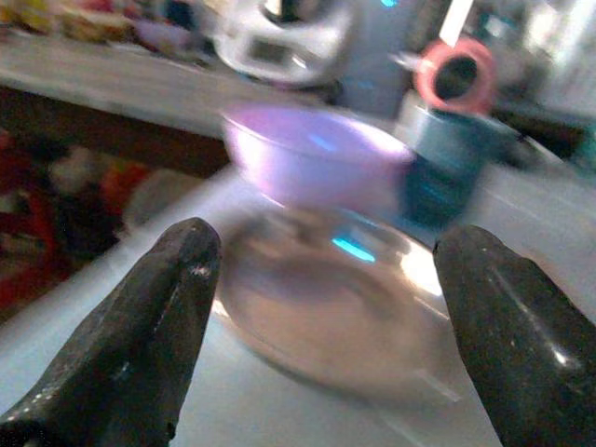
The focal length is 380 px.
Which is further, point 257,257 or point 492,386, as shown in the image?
point 257,257

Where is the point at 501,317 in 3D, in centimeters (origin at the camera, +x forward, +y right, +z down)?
(6.9, 3.7, 1.8)

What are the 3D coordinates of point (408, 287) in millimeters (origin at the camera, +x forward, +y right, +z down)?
(231, 67, 42)

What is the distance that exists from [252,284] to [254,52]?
0.742 meters

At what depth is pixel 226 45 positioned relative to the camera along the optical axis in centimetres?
84.5

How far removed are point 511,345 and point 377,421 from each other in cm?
10.2

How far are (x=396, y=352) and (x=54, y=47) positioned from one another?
92.4cm

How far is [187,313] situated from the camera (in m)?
0.074

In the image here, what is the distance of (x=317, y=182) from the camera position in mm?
261

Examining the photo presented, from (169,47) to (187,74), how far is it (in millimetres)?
246

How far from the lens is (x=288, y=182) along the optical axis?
0.268m

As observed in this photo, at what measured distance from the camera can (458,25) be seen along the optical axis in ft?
2.199

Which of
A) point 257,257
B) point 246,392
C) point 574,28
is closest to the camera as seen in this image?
point 246,392

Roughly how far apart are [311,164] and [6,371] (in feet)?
0.620

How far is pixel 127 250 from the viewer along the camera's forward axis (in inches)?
9.31

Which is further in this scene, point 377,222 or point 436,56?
point 436,56

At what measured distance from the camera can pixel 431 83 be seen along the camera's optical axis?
0.676 metres

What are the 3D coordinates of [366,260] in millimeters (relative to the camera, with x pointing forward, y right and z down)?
(248, 44, 27)

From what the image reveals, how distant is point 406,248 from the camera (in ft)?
0.801

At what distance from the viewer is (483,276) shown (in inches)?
2.96

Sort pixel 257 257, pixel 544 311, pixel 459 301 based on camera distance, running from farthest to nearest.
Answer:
1. pixel 257 257
2. pixel 459 301
3. pixel 544 311

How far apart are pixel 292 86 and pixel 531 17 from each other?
1.582 feet

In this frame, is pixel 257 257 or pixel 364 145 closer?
pixel 257 257
